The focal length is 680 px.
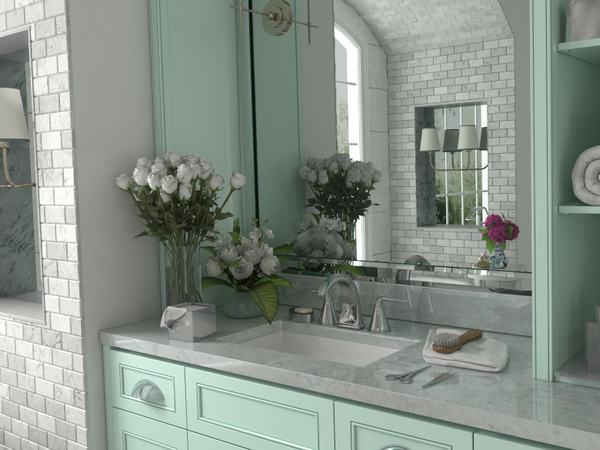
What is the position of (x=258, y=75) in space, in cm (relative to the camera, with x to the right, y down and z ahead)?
(-17, -64, 288)

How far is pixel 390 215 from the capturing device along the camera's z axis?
8.30 feet

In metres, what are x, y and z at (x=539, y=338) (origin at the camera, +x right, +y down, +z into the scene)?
(0.62, 0.30, 1.77)

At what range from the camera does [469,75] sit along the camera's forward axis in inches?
90.1

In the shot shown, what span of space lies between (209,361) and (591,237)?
122 centimetres

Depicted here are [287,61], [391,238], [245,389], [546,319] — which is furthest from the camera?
[287,61]

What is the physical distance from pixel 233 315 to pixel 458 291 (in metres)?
0.86

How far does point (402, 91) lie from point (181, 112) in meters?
0.88

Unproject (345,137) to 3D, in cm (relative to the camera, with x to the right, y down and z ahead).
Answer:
(18, -34, 263)

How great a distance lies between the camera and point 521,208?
221 cm

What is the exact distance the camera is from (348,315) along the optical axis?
2438mm

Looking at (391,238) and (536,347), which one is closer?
(536,347)

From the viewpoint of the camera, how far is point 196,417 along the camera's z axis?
2211 mm

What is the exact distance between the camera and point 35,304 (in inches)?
116

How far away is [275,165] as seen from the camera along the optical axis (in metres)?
2.86

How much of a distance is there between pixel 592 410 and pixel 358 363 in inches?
37.3

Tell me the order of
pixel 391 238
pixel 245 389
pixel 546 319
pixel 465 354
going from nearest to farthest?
pixel 546 319, pixel 465 354, pixel 245 389, pixel 391 238

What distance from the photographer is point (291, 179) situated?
2.82 meters

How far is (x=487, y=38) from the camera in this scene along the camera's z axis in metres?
2.24

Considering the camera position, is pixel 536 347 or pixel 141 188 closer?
pixel 536 347

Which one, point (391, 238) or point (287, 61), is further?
point (287, 61)

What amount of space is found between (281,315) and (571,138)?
131 cm

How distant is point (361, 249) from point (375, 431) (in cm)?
95
